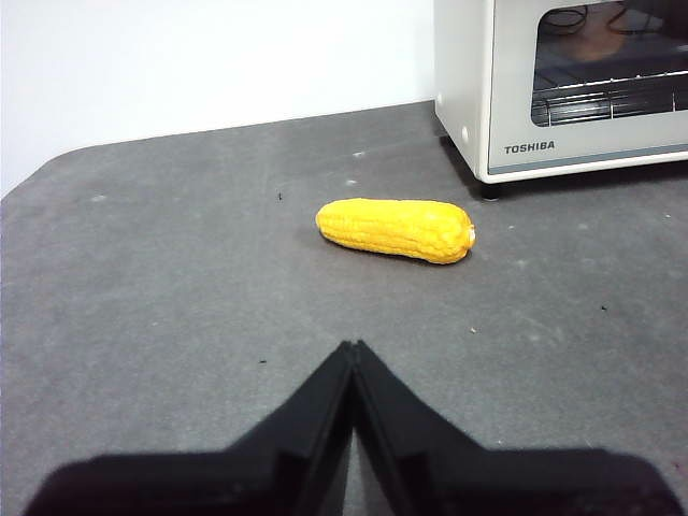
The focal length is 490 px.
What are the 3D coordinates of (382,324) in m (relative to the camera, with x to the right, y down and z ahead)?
(0.020, 0.044, 0.325)

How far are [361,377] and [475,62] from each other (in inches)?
13.83

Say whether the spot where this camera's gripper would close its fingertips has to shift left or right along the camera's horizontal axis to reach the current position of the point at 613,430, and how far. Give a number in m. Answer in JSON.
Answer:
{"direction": "right", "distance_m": 0.126}

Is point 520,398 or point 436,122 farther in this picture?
point 436,122

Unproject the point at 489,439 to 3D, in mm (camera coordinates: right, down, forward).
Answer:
(68, 90, 243)

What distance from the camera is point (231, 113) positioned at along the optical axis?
0.733m

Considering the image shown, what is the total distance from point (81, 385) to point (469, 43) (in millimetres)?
383

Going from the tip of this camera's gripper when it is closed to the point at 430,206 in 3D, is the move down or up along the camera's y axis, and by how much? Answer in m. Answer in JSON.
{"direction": "up", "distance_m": 0.068}

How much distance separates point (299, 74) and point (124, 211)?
32.8cm

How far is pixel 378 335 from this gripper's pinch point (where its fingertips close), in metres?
0.195

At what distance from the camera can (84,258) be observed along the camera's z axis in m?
0.451

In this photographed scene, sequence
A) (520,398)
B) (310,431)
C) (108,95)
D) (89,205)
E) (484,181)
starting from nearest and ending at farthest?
(310,431) → (520,398) → (484,181) → (89,205) → (108,95)

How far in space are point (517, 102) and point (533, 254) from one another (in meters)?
0.120

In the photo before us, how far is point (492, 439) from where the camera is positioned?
243 millimetres

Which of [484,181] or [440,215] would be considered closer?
[440,215]

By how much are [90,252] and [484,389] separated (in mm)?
379

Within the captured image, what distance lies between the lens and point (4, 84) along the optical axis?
68.5 cm

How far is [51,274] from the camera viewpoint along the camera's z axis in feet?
1.421

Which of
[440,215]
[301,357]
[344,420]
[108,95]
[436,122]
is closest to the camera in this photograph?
[344,420]

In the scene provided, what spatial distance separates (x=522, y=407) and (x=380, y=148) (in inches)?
15.99

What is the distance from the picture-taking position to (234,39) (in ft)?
2.222

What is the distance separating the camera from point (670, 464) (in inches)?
8.67

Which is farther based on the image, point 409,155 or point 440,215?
point 409,155

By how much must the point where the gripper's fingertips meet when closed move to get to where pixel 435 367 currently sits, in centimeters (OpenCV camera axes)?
(4.8, 3.4, 16.4)

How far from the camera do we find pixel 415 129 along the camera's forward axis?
25.25 inches

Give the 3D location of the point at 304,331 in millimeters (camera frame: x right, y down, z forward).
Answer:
(-32, 49, 328)

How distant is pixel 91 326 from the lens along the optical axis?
36.2cm
